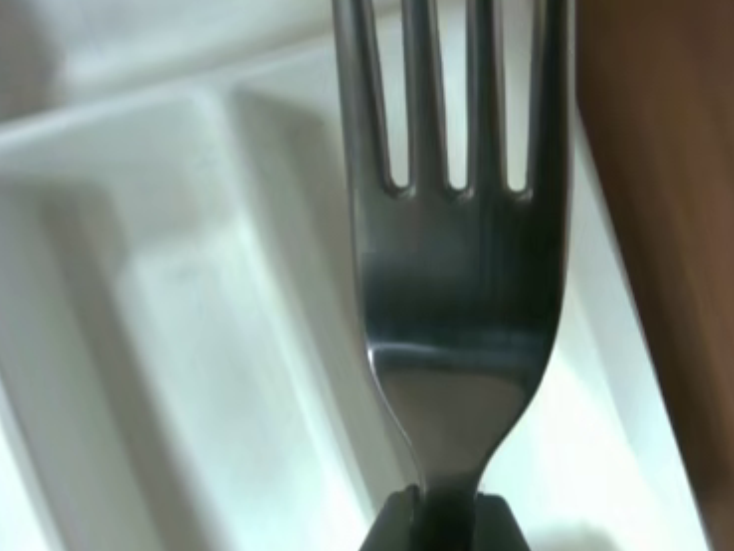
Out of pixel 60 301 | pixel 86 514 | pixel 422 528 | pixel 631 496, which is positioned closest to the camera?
pixel 422 528

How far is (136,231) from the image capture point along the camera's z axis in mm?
280

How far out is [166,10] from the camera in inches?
11.06

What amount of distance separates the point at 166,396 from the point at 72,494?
50 millimetres

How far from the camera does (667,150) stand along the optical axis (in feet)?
0.934

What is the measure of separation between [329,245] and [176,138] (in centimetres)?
7.3

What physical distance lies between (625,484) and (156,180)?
22.3 centimetres

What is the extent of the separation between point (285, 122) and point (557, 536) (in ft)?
0.707

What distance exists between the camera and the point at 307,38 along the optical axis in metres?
0.280

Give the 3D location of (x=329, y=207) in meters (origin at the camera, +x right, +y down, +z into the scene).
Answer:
(-0.015, -0.029, 0.281)

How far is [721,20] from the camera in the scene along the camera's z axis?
287 millimetres

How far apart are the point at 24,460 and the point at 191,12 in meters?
0.185

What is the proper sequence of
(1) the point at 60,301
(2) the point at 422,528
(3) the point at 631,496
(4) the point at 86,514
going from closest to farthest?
(2) the point at 422,528
(3) the point at 631,496
(4) the point at 86,514
(1) the point at 60,301

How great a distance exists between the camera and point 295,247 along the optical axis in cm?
28.0

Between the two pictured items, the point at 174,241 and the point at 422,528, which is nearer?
the point at 422,528

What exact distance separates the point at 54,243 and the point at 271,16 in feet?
0.425

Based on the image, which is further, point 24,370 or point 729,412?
point 729,412

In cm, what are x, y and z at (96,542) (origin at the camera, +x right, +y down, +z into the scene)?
(-10.0, 10.0, 25.0)

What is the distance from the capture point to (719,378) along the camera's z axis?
282mm

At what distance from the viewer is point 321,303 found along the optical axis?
0.279 m

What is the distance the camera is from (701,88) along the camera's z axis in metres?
0.286

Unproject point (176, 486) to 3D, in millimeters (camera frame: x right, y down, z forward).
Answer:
(-79, 88, 278)

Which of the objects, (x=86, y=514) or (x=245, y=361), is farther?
(x=245, y=361)
